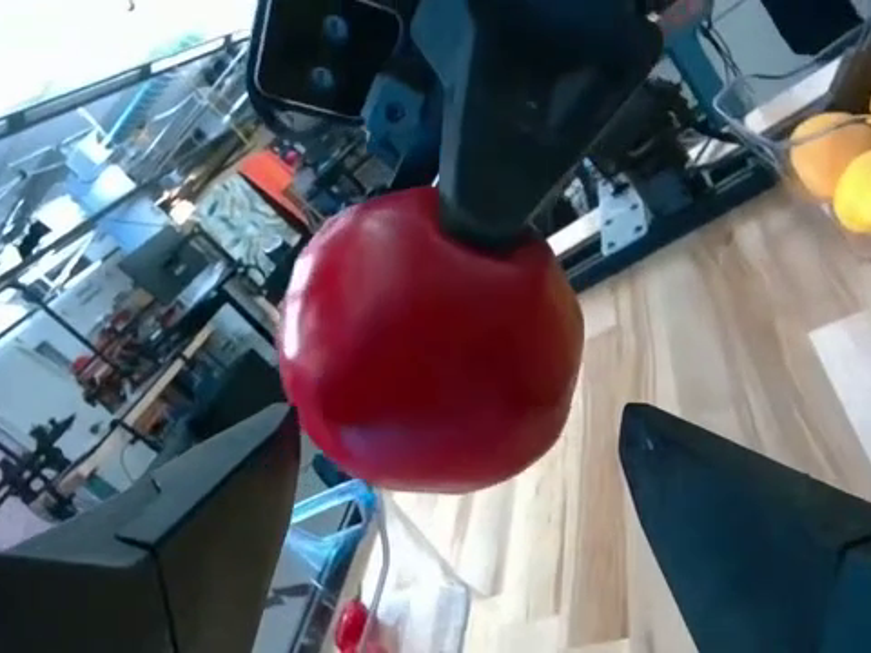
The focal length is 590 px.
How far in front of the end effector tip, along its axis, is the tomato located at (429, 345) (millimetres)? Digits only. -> 8
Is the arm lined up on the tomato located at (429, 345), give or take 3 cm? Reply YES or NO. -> YES
